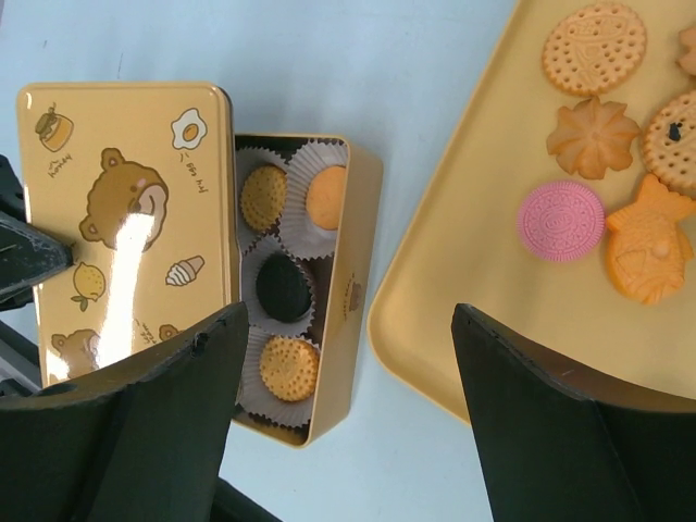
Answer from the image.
If this image were displayed normally, would the lid show up on the right or left half? left
Would pushing the lid to the right, as seen from the camera, move it toward the cookies? yes
Suppose someone nudged the cookies closer to the gripper. In the camera's view, would it shift right or left? left
